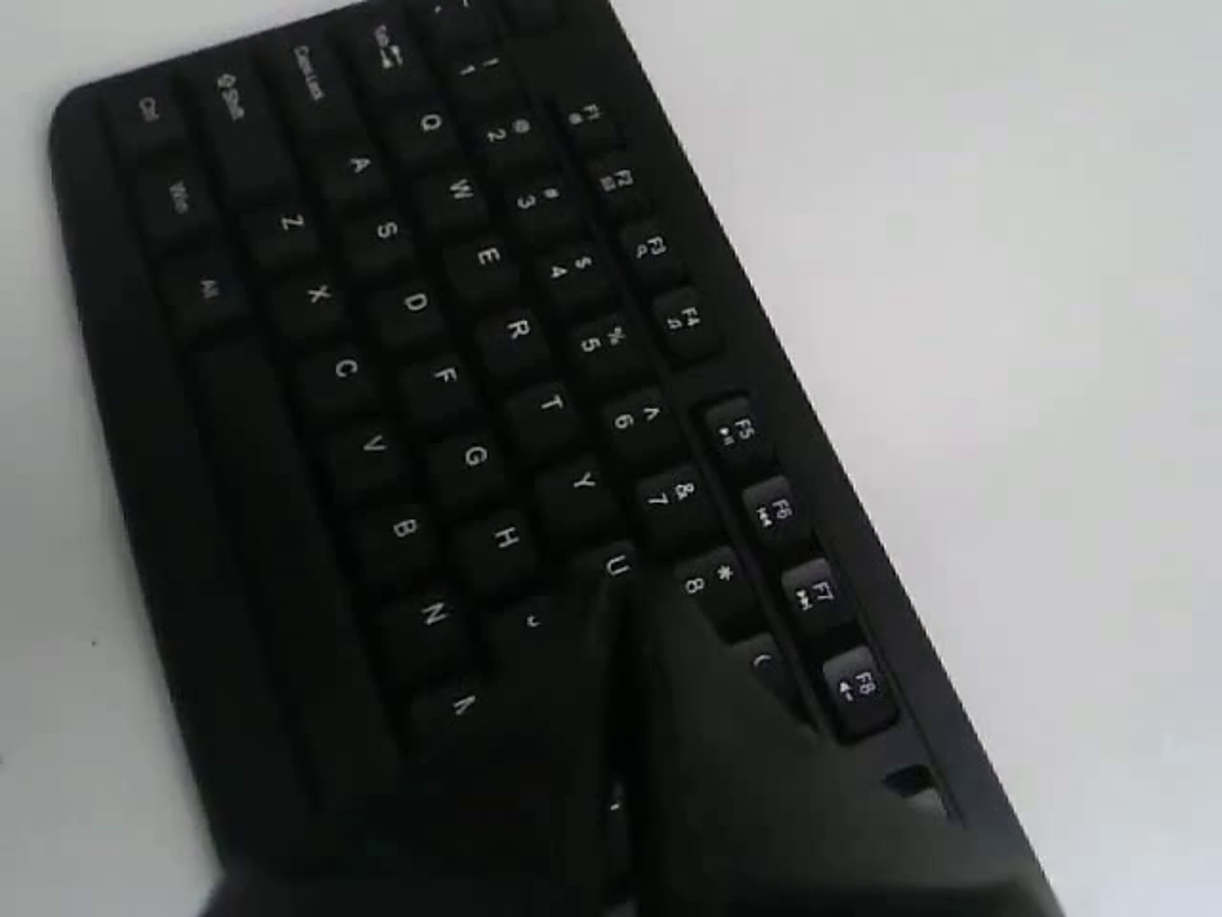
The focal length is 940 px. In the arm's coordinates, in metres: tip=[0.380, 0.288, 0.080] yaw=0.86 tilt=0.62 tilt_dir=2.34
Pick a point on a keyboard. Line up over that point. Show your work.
Keyboard: at (430, 342)
Spot straight below the gripper: (579, 679)
Error right in the picture ≈ -0.036 m
Error up in the picture ≈ 0.072 m
Picture right, in the arm's axes = (cos(yaw), sin(yaw)) = (cos(0.86), sin(0.86)) = (0.652, 0.758)
Picture up, in the arm's axes = (-sin(yaw), cos(yaw)) = (-0.758, 0.652)
Move = error right * picture right + error up * picture up = -0.036 * (0.652, 0.758) + 0.072 * (-0.758, 0.652) = (-0.078, 0.020) m
Goal = tip + move = (0.380, 0.288) + (-0.078, 0.020) = (0.302, 0.308) m
Distance to move = sqrt((-0.078)^2 + 0.020^2) = 0.081 m
Lined up before the move (within 0.02 m)? 0.081 >= 0.02, so no
